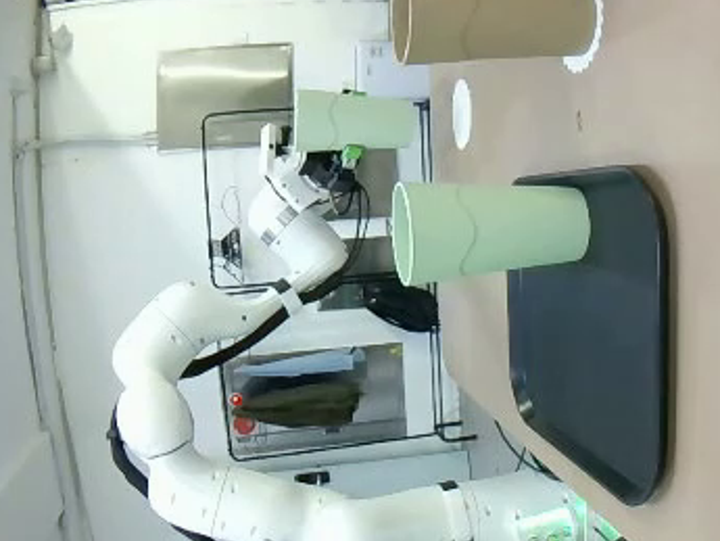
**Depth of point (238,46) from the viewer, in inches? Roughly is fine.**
167 inches or so.

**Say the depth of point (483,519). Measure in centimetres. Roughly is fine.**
That's 103 centimetres.

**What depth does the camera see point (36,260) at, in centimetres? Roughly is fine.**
It's 402 centimetres away.

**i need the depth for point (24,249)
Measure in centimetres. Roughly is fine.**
About 392 centimetres.

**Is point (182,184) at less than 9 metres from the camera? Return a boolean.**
true

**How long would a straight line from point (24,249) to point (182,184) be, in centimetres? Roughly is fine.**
~97 centimetres

